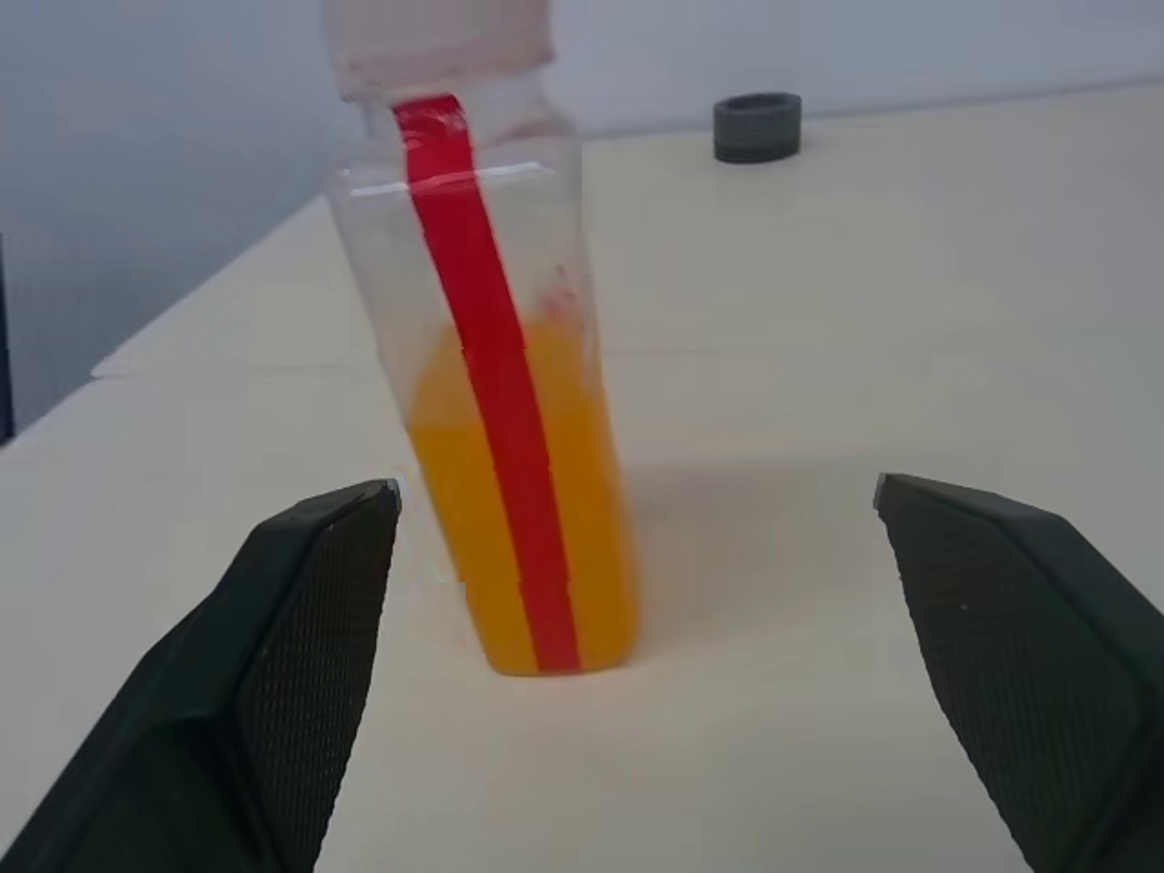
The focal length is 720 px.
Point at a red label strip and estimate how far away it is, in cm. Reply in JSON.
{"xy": [433, 128], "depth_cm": 11.9}
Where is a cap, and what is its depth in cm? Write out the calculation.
Position in the image: (757, 126)
Edge pixels: (715, 128), (801, 128)
Size in the image = 801 − 715 = 86 px
Physical size ≈ 5.6 cm
Depth = focal length × physical size / size in the image = 720 × 5.6 / 86 = 46.9 cm
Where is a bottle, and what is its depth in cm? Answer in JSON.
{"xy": [455, 199], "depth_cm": 11.9}
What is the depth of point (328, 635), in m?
0.074
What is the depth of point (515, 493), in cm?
15.0
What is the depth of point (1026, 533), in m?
0.074
